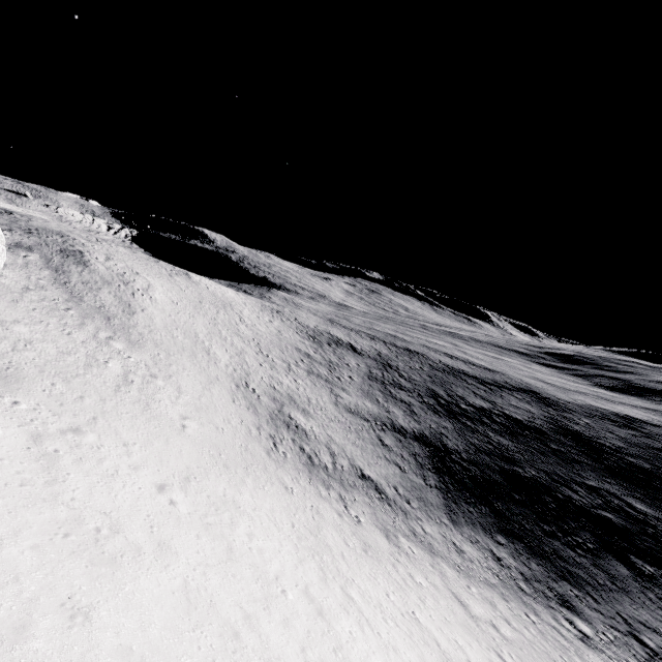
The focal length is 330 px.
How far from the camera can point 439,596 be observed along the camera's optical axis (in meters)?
21.0

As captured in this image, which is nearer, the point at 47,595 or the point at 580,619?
the point at 47,595

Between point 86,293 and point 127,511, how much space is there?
83.8 ft

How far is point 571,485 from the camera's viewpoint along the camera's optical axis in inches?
1617

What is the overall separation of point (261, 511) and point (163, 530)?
7.63m

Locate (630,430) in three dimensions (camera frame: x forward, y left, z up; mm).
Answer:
(61156, -55327, -18442)

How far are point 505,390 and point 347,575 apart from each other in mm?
65202

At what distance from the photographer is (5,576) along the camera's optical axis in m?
7.76

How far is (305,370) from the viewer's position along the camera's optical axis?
48.8 meters

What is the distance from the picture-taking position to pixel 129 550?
10.9 m

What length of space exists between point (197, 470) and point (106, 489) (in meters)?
6.66

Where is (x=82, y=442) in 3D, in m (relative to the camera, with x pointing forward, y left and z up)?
(15.27, 11.47, -5.13)

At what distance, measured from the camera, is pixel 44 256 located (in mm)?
32094

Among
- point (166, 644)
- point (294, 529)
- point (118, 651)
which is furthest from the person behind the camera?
point (294, 529)

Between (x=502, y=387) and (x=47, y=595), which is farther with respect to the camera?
(x=502, y=387)

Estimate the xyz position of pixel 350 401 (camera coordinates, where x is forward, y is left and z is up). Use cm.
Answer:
(4584, -265, -981)

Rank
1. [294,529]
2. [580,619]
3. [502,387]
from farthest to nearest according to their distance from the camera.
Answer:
1. [502,387]
2. [580,619]
3. [294,529]

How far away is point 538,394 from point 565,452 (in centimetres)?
2853

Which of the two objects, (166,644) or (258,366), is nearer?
(166,644)

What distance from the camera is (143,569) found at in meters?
10.5

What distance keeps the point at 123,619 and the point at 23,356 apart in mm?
16888

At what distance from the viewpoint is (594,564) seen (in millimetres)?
29625

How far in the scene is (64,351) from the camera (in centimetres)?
2189
